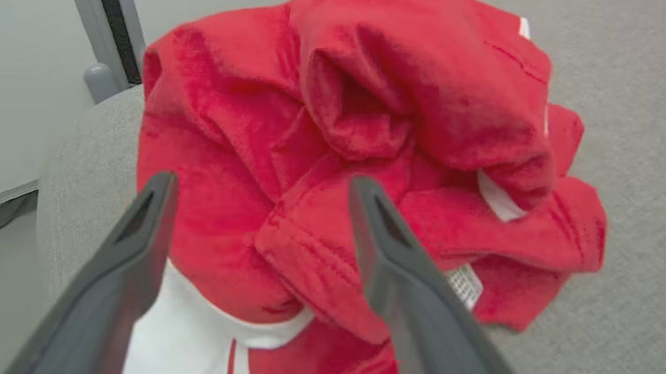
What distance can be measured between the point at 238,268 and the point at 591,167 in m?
0.22

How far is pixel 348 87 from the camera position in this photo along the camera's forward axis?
0.498ft

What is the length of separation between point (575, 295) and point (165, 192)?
7.96 inches

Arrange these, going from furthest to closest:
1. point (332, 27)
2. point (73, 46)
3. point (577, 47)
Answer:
point (73, 46)
point (577, 47)
point (332, 27)

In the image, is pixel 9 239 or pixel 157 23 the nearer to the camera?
pixel 157 23

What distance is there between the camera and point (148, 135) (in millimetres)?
204

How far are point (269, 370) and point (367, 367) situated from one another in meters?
0.04

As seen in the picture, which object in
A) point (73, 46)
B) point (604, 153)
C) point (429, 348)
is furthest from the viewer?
point (73, 46)

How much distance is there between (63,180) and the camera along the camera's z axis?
0.29m

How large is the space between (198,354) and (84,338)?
13.9cm

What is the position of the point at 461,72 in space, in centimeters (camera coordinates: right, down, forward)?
(3.9, -3.6, 13.9)

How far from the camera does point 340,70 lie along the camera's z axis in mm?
144

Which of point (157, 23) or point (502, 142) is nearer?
point (502, 142)

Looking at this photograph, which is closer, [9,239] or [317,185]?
[317,185]

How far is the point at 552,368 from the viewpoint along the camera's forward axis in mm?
197

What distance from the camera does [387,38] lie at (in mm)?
136

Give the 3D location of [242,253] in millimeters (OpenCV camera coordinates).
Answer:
(-36, 26, 169)

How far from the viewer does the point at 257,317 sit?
0.16 meters

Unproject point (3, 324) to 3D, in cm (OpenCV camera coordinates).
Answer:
(-45.4, 19.4, 54.1)

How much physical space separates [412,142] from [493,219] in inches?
1.58

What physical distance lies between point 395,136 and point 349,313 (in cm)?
6.2

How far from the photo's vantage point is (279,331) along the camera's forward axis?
0.547 feet

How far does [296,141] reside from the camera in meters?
0.18
